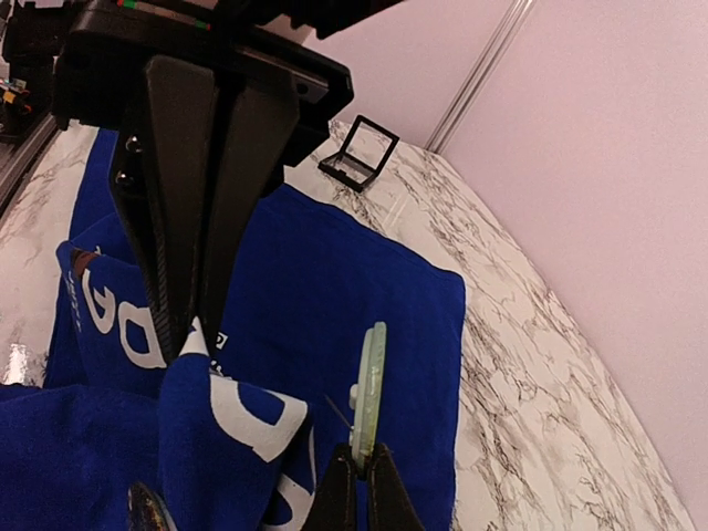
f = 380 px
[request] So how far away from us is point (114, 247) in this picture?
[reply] 22.8 cm.
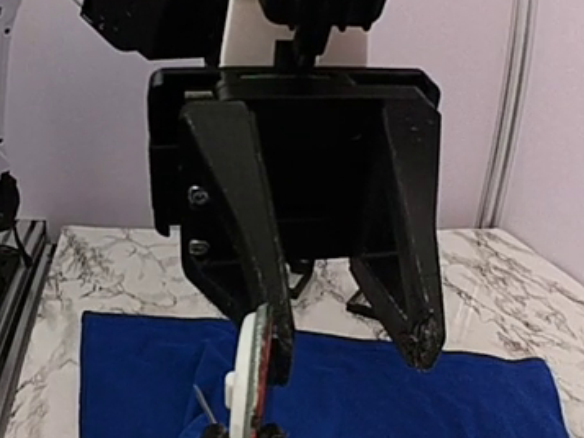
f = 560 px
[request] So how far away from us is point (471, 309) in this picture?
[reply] 64.0 cm.
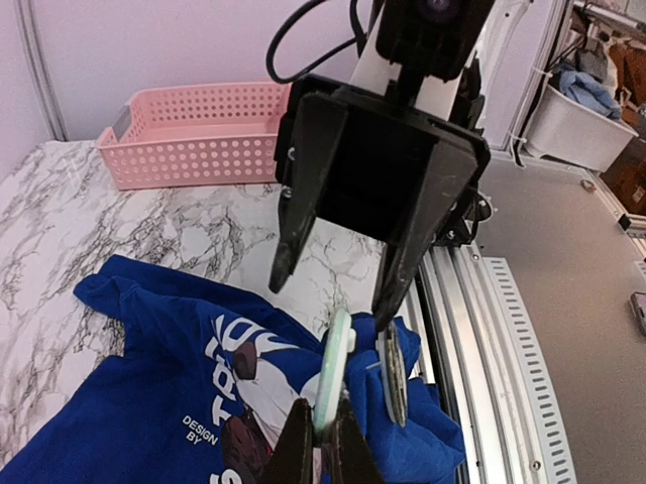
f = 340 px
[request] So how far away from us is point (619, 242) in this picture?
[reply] 49.2 cm.
